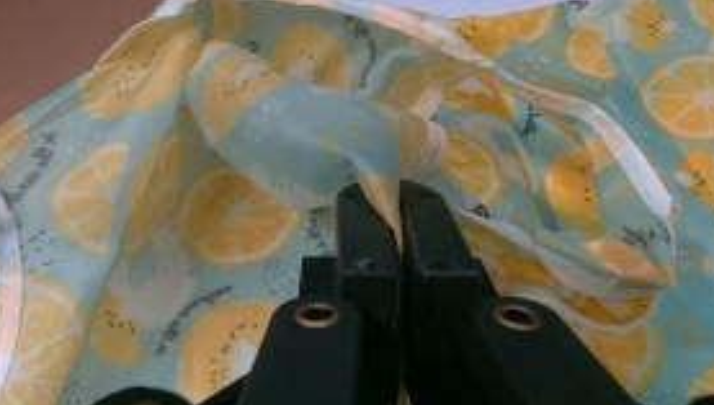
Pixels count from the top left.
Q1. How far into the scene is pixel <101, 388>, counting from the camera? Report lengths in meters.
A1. 0.171 meters.

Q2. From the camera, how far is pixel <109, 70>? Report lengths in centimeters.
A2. 17.8 centimeters.

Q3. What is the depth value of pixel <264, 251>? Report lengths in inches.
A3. 7.6 inches.

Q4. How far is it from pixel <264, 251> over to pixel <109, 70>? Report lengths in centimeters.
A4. 7.9 centimeters.

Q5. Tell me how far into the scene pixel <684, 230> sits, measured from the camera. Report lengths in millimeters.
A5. 208 millimeters.

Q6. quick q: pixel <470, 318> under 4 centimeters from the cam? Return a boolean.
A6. False

